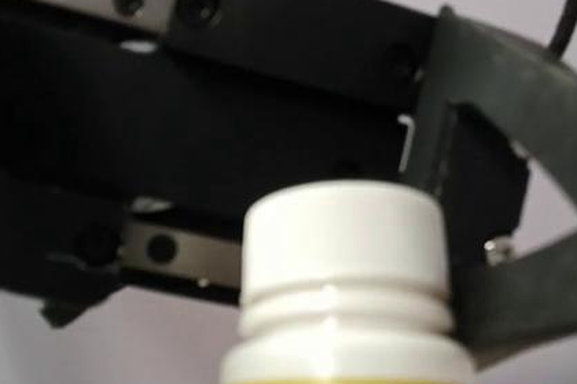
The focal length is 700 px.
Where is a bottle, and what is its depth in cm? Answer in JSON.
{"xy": [346, 360], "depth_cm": 7.4}
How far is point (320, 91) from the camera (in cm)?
12.9
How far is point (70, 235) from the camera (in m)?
0.112
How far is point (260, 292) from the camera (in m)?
0.085
